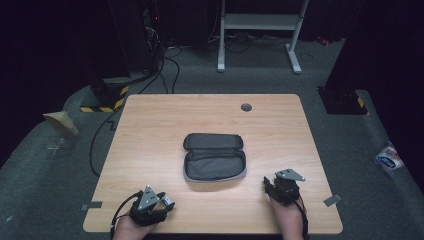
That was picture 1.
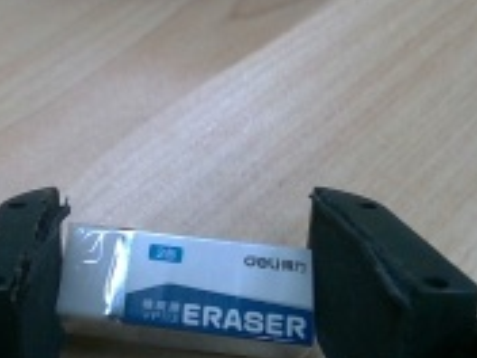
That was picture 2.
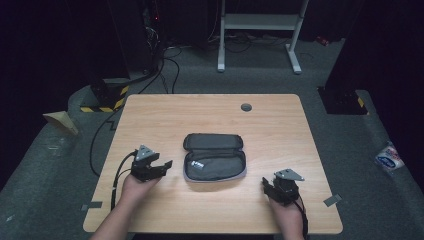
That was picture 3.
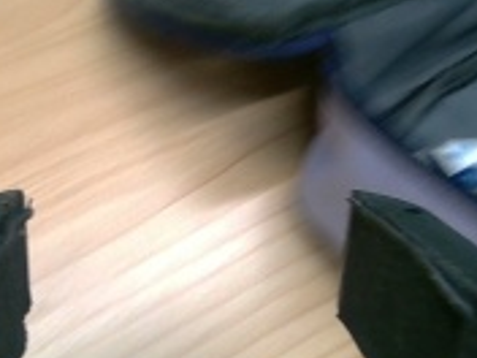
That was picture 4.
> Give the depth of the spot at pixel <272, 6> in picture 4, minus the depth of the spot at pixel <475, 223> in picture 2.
3 centimeters
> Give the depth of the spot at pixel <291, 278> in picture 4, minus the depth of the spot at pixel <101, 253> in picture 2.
8 centimeters
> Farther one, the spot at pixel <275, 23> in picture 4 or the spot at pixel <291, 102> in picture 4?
the spot at pixel <291, 102> in picture 4
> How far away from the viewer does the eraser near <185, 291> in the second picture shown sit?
9 centimeters
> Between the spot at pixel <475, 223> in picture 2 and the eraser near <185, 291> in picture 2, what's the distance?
7 centimeters
